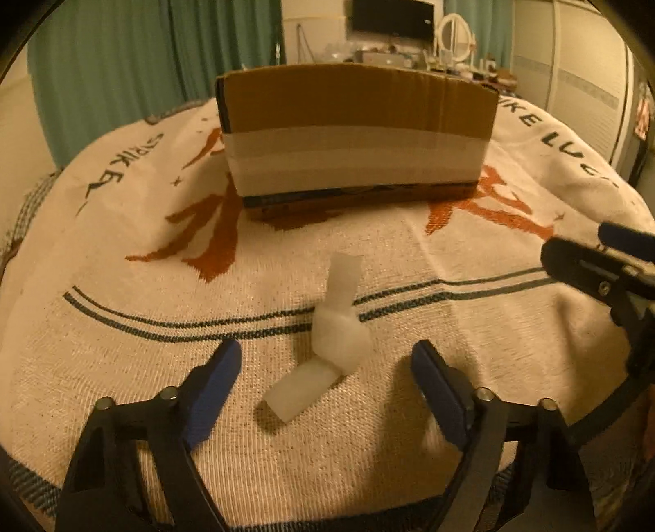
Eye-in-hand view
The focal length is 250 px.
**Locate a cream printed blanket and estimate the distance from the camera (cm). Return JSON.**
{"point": [122, 327], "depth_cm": 11.3}

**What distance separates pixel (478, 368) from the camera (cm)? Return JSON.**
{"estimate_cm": 10.6}

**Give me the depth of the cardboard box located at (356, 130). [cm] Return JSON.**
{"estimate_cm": 13.9}

